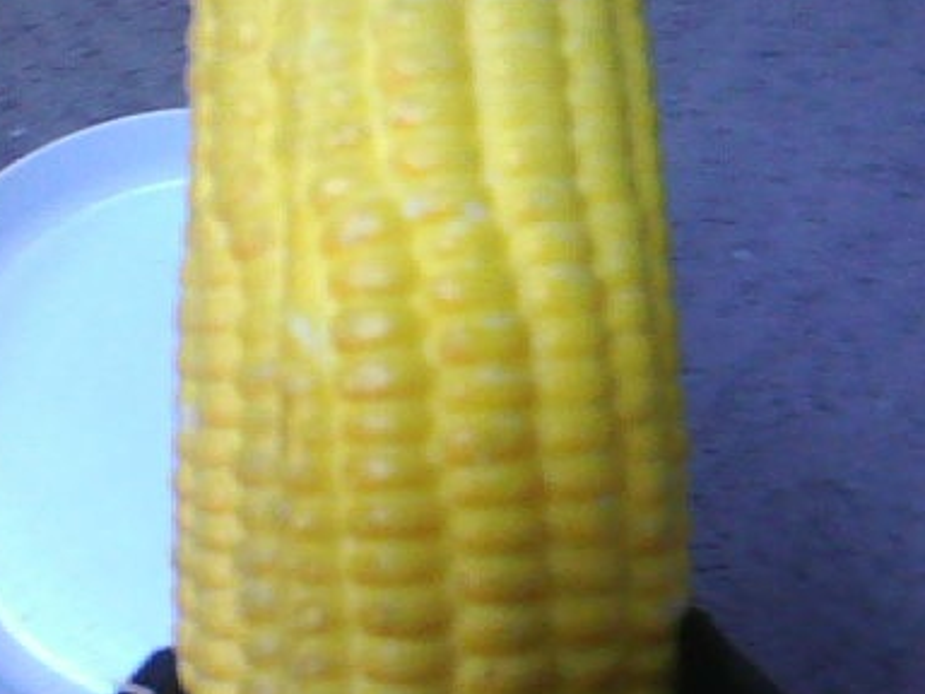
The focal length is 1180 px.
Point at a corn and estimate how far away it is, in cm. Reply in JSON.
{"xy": [434, 519], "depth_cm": 8.6}
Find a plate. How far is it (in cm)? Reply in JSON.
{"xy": [10, 410], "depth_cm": 33.3}
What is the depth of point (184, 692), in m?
0.103
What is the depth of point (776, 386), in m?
0.337
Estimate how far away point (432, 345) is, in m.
0.087
